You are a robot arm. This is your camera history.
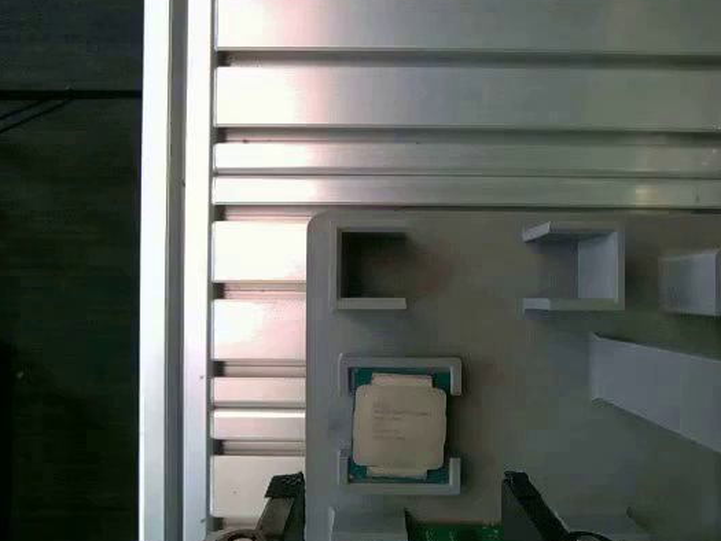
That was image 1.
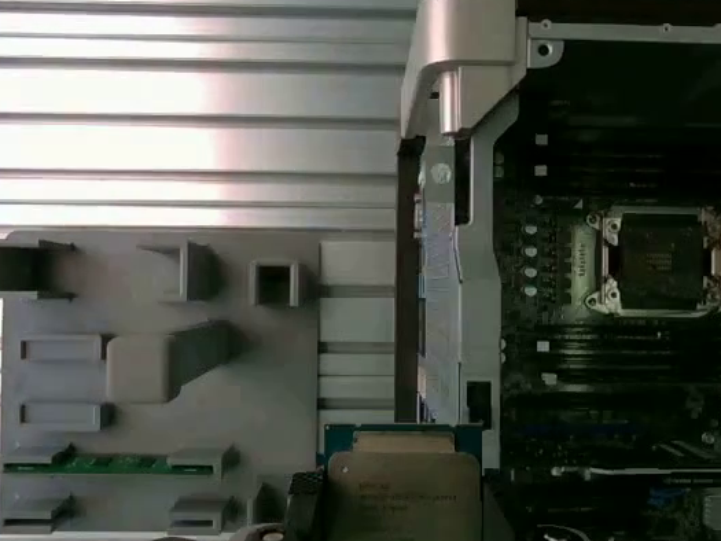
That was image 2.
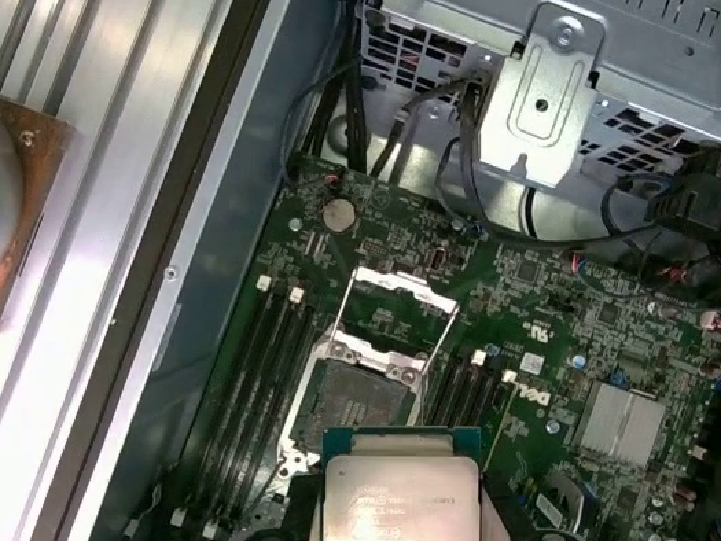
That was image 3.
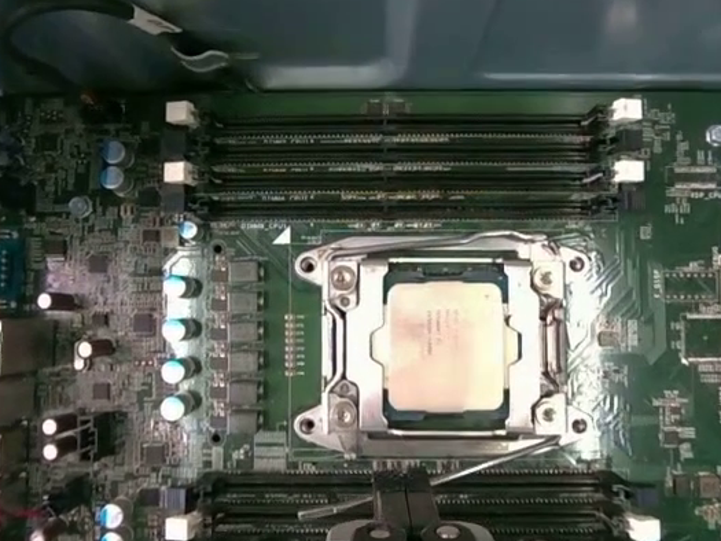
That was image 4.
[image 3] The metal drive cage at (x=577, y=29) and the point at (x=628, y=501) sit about 0.280 m from each other.
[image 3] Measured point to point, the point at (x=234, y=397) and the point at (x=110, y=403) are 0.151 m apart.
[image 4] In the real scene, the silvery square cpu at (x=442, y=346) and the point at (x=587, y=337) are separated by 0.052 m, point to point.
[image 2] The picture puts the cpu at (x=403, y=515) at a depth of 0.148 m.
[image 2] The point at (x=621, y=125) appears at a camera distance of 0.366 m.
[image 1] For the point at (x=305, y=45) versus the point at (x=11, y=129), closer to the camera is the point at (x=305, y=45).
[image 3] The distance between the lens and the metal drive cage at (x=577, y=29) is 0.263 m.
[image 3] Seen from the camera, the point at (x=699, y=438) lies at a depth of 0.337 m.
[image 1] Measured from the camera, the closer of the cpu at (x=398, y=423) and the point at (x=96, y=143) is the cpu at (x=398, y=423).
